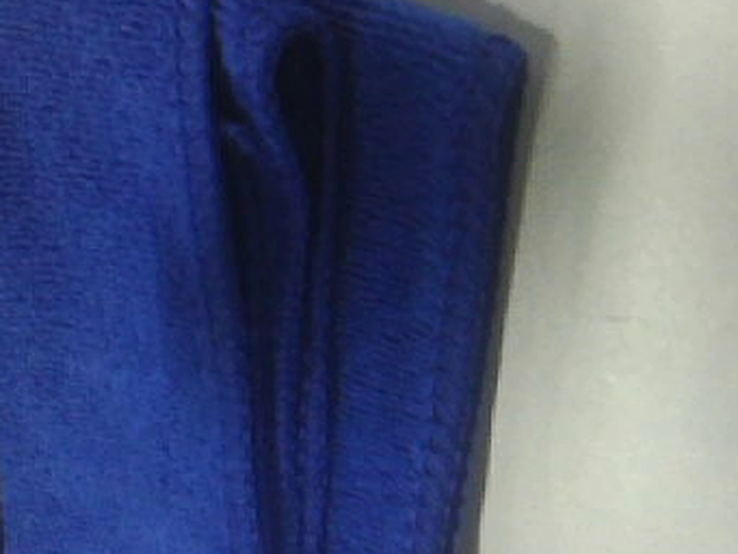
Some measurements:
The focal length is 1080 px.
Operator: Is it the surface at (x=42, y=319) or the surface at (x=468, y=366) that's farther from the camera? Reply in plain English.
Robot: The surface at (x=42, y=319), I'd say.
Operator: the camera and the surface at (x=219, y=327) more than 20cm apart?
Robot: No
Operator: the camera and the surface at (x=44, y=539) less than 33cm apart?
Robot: Yes
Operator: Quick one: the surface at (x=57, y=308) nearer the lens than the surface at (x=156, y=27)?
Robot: No
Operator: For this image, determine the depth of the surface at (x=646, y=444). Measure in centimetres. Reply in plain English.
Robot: The surface at (x=646, y=444) sits about 13.2cm away.
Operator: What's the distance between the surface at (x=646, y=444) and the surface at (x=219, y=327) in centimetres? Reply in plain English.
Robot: That's roughly 5.5cm.
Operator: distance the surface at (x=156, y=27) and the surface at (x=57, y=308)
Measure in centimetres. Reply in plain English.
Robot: 4.8cm or so.
